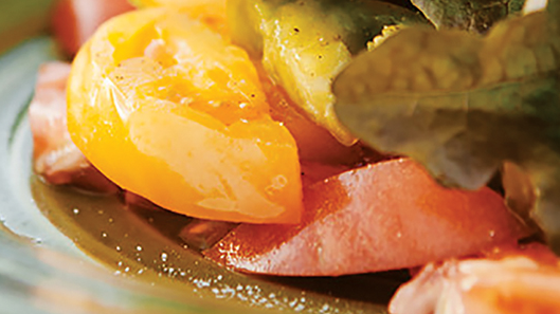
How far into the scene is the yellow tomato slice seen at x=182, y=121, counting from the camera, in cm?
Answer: 41.3 cm
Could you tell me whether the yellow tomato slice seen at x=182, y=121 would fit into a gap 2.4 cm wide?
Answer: no
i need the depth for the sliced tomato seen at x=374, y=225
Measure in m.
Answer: 0.403 m
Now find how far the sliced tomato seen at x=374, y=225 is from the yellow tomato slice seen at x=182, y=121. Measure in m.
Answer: 0.043 m
